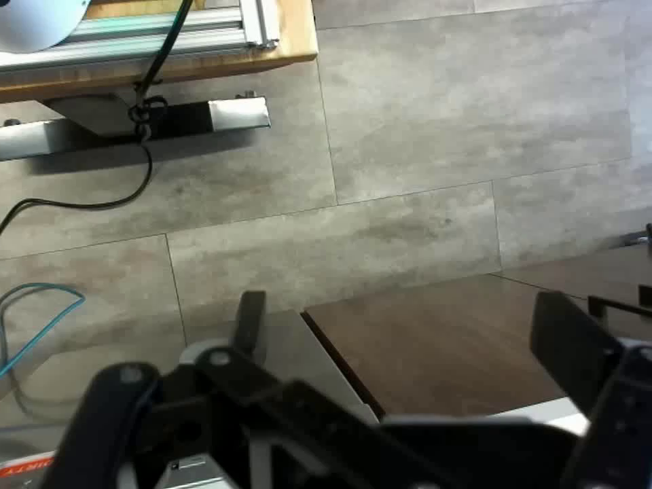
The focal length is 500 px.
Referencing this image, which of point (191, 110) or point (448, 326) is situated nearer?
point (448, 326)

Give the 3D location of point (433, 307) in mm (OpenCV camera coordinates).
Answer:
(233, 137, 1093)

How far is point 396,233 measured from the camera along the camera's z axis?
4.555 ft

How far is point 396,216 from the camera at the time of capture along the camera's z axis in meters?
1.38

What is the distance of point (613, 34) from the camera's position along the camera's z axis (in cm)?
148.1

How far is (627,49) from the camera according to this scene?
1.49 meters

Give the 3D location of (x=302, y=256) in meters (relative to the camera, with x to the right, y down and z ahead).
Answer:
(-0.064, 0.032, 1.334)

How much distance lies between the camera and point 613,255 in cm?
138.8

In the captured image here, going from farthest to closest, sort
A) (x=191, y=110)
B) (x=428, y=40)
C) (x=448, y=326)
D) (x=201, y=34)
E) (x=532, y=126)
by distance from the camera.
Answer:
(x=532, y=126) > (x=428, y=40) > (x=191, y=110) > (x=448, y=326) > (x=201, y=34)

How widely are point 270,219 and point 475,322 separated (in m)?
0.60

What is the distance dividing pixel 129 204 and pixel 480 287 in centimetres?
89.0

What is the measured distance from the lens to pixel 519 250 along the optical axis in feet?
4.84

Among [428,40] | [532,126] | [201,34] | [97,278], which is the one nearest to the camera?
[201,34]

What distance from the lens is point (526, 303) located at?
101.9 centimetres

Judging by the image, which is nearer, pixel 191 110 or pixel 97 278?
pixel 191 110

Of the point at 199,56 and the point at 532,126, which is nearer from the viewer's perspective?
the point at 199,56

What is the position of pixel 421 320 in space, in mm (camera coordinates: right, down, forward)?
(189, 152, 998)

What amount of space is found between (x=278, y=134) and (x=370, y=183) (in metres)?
0.28

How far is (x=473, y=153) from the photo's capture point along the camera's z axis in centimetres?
142.0

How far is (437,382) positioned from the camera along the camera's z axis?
2.278 ft

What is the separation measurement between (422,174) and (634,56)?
74.0 centimetres

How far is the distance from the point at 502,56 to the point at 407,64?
0.28 m

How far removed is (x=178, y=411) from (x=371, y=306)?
1090mm
